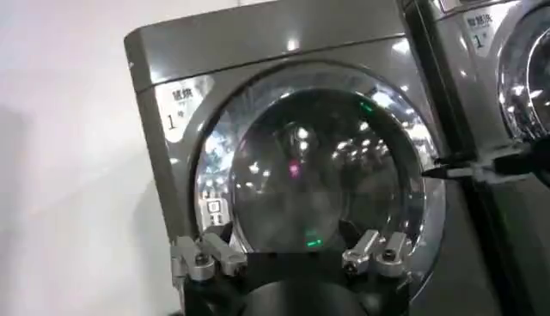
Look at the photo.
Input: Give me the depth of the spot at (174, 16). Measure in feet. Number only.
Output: 4.8
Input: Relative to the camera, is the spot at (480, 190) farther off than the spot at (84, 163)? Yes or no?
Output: No
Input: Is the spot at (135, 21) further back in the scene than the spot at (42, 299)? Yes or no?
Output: Yes
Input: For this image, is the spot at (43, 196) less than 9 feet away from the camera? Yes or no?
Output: Yes
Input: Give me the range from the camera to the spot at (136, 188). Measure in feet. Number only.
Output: 4.0
